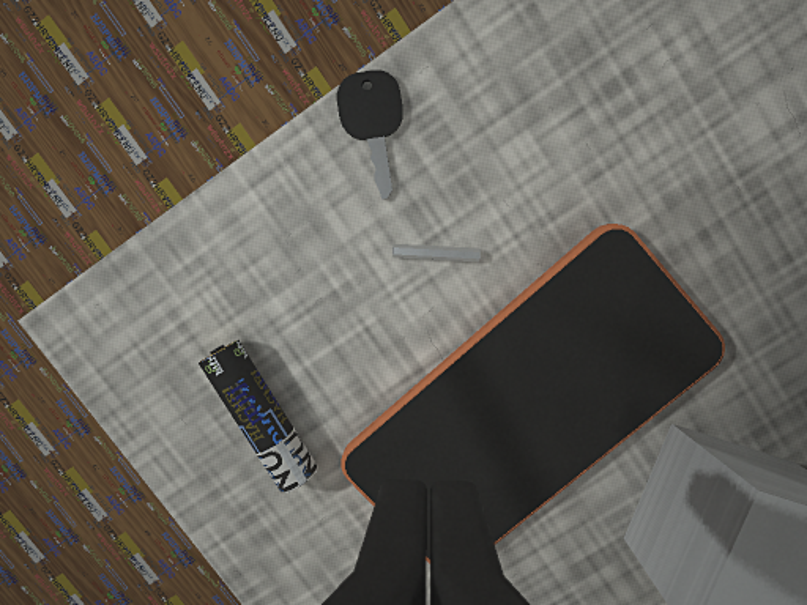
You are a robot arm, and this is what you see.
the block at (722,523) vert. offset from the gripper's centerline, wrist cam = down: 4.4 cm
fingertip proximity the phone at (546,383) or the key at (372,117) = the phone
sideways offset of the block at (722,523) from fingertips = right: 10.1 cm
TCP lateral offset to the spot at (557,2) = right: 4.8 cm
